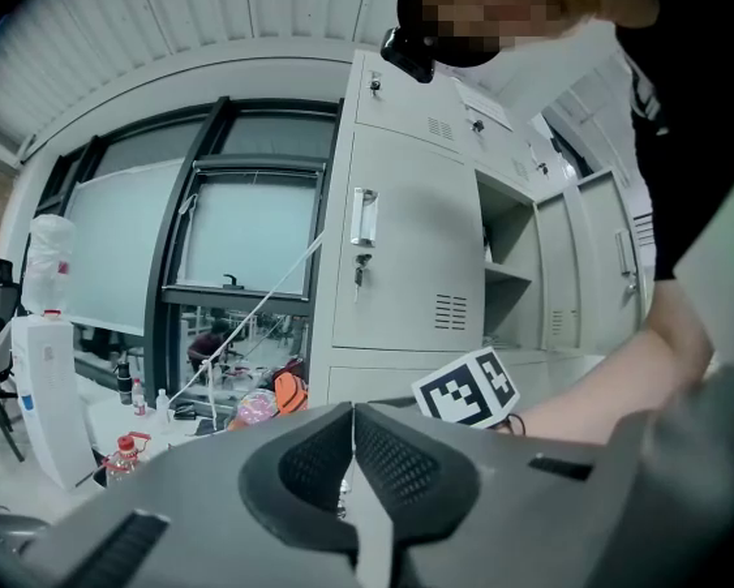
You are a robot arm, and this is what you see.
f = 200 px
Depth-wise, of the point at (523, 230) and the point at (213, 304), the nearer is the point at (523, 230).
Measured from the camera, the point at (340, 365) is 289 mm away.
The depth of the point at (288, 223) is 1062 mm.
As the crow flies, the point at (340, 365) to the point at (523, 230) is 658 mm.
